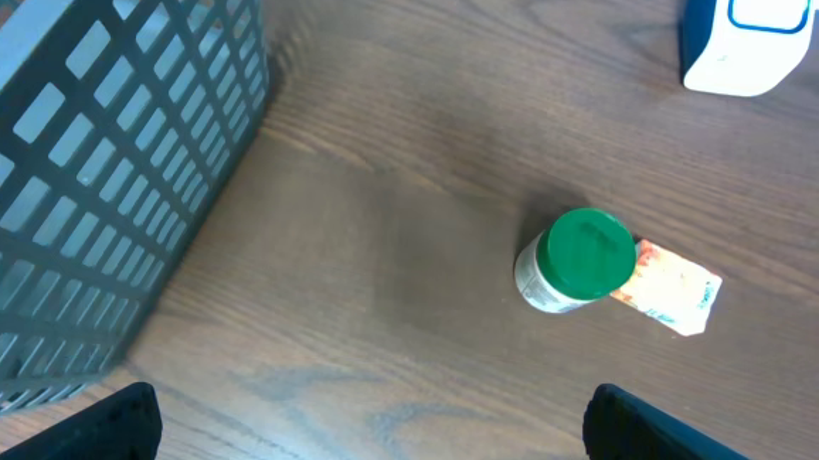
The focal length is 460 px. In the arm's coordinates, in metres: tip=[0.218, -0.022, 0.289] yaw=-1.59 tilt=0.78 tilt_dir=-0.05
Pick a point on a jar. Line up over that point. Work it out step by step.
Jar: at (574, 266)
Spot straight below the gripper: (355, 404)
Gap right in the picture ~ 0.154 m
Gap up in the picture ~ 0.096 m
Picture right, in the arm's axes = (cos(yaw), sin(yaw)) = (cos(-1.59), sin(-1.59)) = (-0.019, -1.000)
Picture up, in the arm's axes = (-sin(yaw), cos(yaw)) = (1.000, -0.019)
Move = gap right * picture right + gap up * picture up = 0.154 * (-0.019, -1.000) + 0.096 * (1.000, -0.019) = (0.093, -0.156) m
New position = tip + move = (0.218, -0.022) + (0.093, -0.156) = (0.311, -0.178) m
Distance to move = sqrt(0.093**2 + (-0.156)**2) = 0.182 m
Lined up before the move (within 0.02 m)? 0.182 >= 0.02, so no
